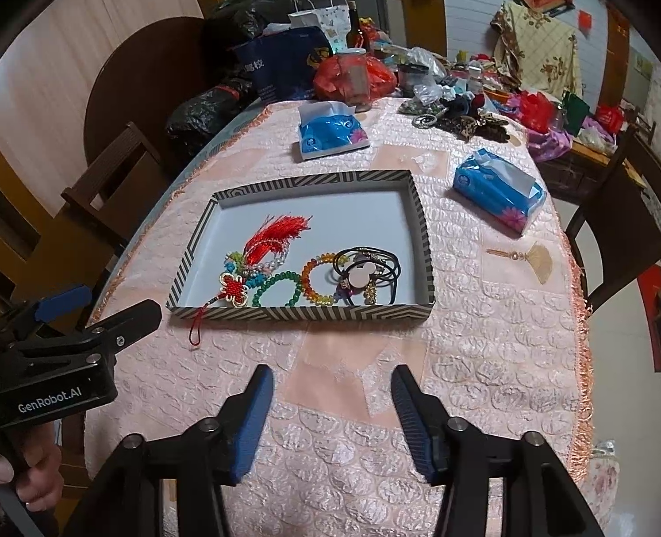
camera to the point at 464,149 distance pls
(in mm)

The scene depth at the point at 464,149 is 471mm.

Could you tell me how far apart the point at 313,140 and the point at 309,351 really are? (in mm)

From the point at 313,140 to the point at 309,351 it is 395mm.

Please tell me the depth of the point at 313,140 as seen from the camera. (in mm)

The distance from the camera to the point at 313,140 comes out to 488mm.

